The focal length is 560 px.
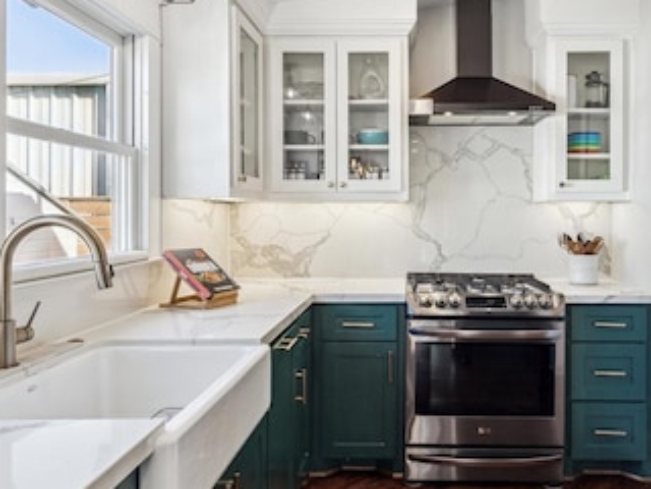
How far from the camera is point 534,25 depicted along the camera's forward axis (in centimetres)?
297

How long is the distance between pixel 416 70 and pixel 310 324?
166cm

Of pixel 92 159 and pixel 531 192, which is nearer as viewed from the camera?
pixel 92 159

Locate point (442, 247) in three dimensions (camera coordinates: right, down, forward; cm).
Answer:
(72, 2, 333)

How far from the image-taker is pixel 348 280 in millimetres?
3352

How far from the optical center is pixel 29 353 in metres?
1.79

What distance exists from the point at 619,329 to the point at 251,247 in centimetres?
209

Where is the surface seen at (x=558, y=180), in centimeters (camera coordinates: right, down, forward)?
(128, -35, 293)

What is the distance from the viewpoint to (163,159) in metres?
2.68

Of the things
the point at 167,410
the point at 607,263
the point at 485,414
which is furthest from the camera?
the point at 607,263

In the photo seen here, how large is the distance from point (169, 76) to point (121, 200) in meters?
0.60

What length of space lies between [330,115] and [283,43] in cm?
47

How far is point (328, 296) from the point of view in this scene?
2804mm

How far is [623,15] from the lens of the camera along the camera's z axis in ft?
8.93

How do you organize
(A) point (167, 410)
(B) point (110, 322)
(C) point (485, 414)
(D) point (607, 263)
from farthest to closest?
(D) point (607, 263) → (C) point (485, 414) → (B) point (110, 322) → (A) point (167, 410)

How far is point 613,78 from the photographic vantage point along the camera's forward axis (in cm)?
279

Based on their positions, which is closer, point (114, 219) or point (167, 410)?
point (167, 410)

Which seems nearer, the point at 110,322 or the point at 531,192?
the point at 110,322

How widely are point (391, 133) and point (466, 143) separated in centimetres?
52

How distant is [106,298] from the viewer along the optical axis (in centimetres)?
227

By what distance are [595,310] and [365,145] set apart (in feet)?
4.85

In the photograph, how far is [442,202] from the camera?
3.31 metres

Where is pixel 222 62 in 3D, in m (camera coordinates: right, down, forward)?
(-0.45, -0.83, 2.60)
